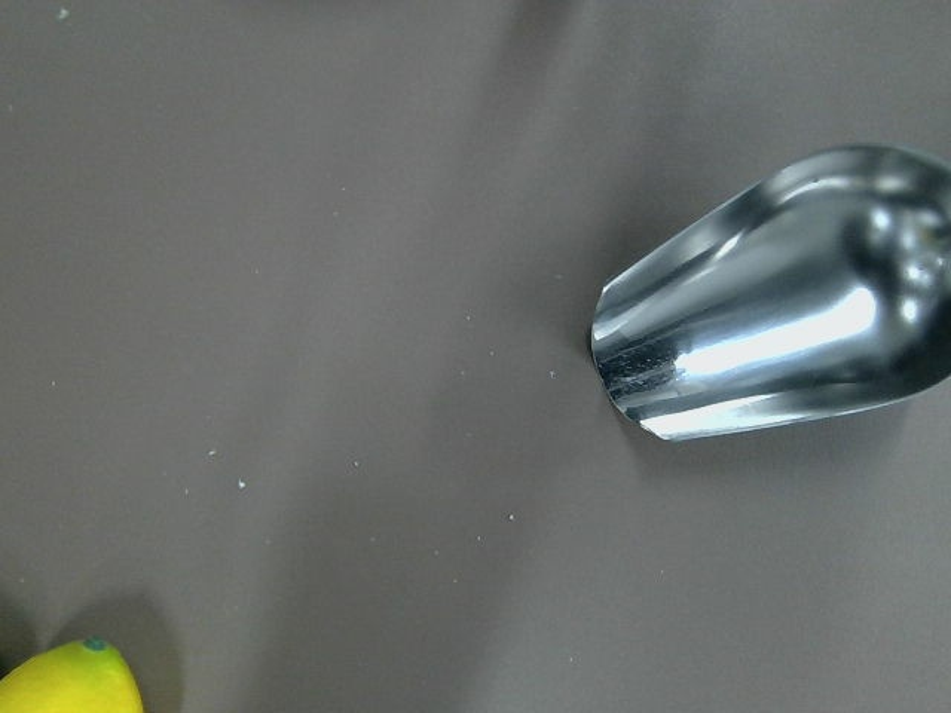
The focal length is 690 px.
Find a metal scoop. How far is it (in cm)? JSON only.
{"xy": [773, 348], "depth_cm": 27.3}
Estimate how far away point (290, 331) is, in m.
0.31
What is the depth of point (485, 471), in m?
0.29
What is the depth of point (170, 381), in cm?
31.0
